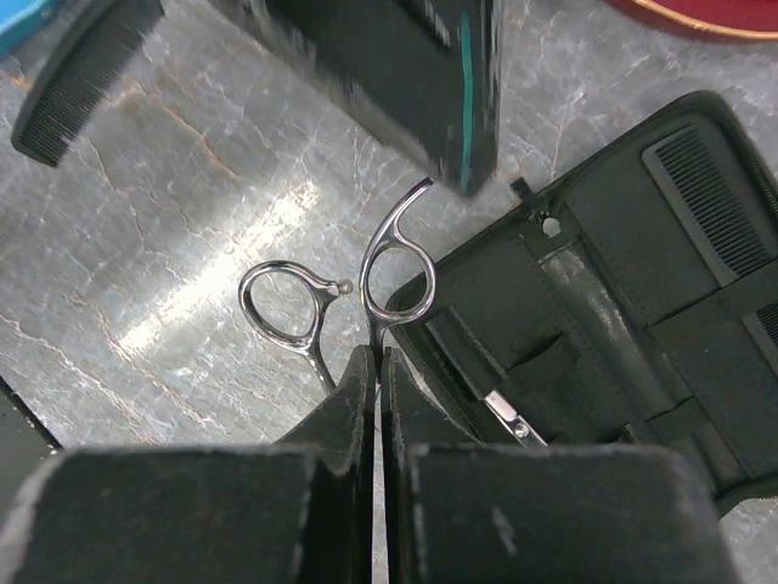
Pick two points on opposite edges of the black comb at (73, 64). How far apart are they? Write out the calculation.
Real size ≈ 3.6 cm
Opposite edges: (53, 50), (107, 89)
Size in the image = √((107 − 53)² + (89 − 50)²) = 67 px
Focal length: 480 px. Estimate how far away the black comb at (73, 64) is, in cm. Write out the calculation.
Distance = focal length × real size ÷ size in the image = 480 × 3.6 ÷ 67 = 25.8 cm
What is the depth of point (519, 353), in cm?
27.6
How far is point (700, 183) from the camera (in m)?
0.248
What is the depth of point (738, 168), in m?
0.242
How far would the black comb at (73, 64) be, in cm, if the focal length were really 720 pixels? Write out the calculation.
Distance = focal length × real size ÷ size in the image = 720 × 3.6 ÷ 67 = 38.7 cm
